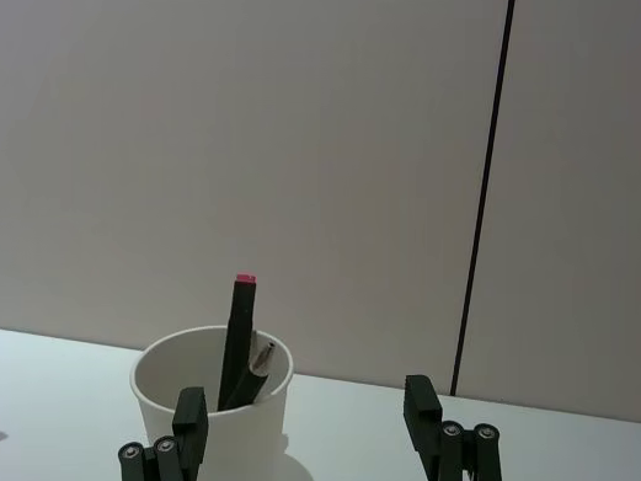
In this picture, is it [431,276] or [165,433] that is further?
[431,276]

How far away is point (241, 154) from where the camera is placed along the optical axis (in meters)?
0.393

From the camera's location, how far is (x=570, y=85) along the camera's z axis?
0.332 meters

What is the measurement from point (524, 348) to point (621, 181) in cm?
14.8

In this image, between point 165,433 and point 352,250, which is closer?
point 165,433

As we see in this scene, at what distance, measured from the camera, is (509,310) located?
1.293 ft

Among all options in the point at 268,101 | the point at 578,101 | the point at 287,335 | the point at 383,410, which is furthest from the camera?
the point at 287,335

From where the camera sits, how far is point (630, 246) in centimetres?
35.9

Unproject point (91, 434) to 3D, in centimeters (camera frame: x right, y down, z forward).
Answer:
(-18.7, 15.9, 37.9)

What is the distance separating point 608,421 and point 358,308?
226 millimetres

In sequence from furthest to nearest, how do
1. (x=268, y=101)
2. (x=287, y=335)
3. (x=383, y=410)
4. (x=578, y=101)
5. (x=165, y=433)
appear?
(x=287, y=335), (x=383, y=410), (x=268, y=101), (x=578, y=101), (x=165, y=433)

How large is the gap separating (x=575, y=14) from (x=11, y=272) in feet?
1.759

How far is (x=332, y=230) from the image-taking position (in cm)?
40.1

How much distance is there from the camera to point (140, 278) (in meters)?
0.455

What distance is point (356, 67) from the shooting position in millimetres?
354

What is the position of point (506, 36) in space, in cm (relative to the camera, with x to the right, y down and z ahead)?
(12.2, -13.5, 33.0)

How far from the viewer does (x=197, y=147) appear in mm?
398

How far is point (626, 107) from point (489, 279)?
14.9cm

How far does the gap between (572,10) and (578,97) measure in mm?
54

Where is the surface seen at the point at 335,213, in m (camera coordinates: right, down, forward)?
(0.011, -0.022, 0.395)

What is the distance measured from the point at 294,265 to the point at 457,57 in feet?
0.665

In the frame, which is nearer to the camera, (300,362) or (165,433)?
(165,433)

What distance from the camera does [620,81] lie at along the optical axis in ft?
1.069
